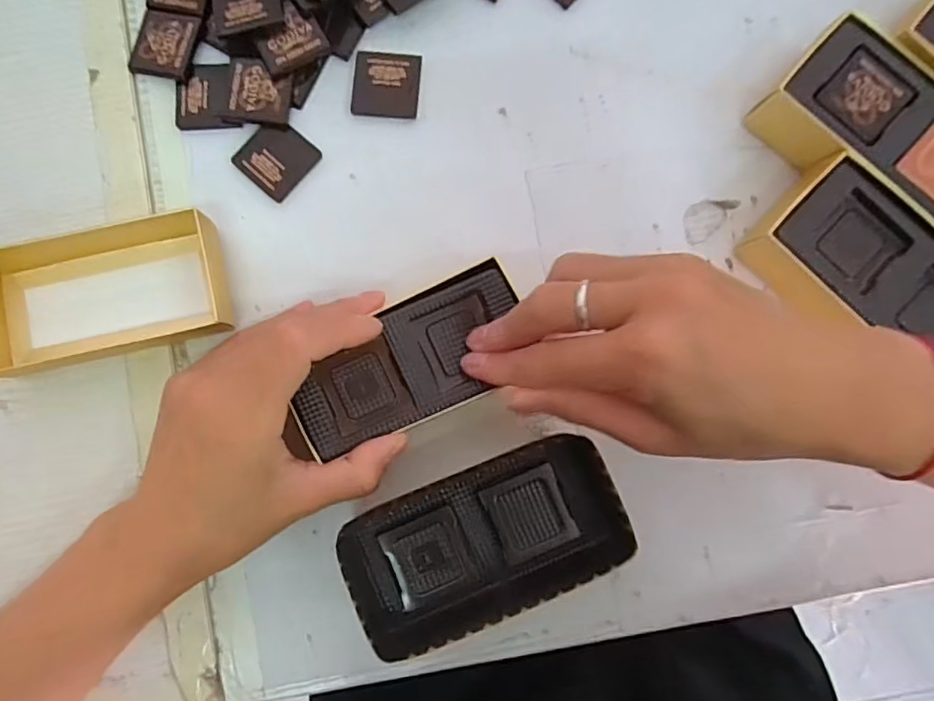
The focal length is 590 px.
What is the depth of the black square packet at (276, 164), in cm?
30.2
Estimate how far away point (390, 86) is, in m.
0.303
